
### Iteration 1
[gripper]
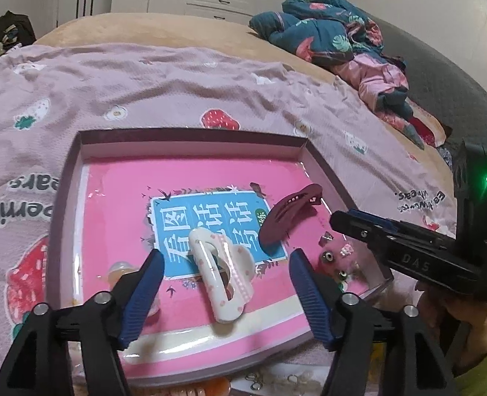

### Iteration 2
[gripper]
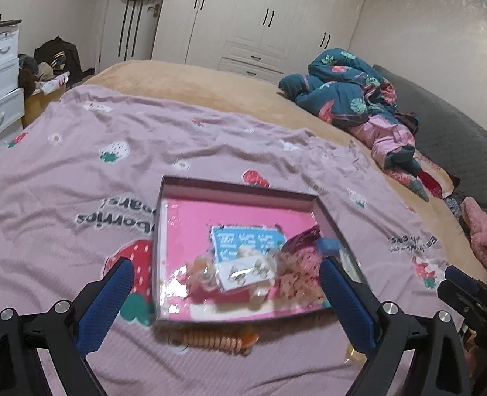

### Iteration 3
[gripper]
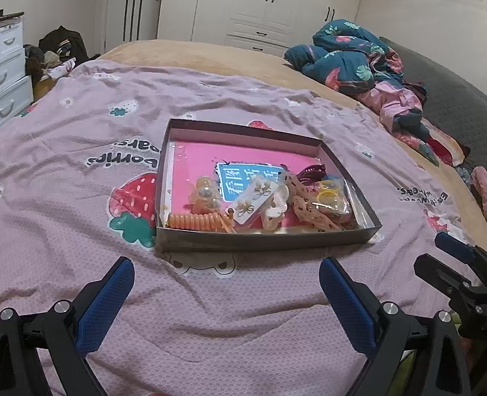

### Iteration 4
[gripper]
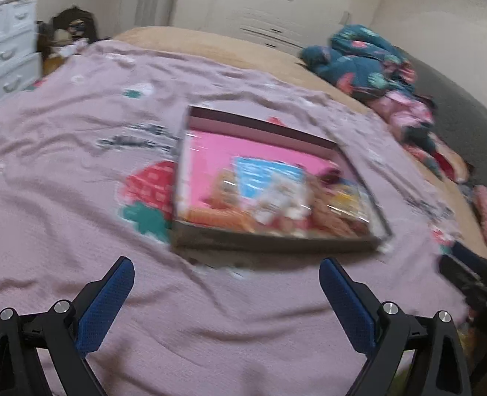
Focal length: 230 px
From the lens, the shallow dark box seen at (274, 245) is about 8.8 inches away.
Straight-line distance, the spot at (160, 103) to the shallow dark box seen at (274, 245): 11.8 inches.
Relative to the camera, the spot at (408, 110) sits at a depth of 33.3 inches.
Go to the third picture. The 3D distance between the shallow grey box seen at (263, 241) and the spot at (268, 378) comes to 5.4 inches.
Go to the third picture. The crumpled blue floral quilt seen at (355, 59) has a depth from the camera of 40.3 inches.
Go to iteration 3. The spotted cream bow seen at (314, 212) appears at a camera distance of 11.2 inches.
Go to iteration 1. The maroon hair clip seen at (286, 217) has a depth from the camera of 8.9 inches.
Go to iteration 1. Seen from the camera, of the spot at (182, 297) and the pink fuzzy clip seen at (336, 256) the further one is the pink fuzzy clip seen at (336, 256).
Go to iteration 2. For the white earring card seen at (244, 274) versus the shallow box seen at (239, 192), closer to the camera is the white earring card.
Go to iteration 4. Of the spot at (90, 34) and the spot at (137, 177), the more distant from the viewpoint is the spot at (90, 34).
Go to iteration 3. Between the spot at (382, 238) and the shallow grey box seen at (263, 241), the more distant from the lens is the spot at (382, 238).
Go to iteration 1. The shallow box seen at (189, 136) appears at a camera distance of 9.7 inches.
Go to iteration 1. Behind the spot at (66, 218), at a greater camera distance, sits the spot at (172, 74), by 8.4 inches.
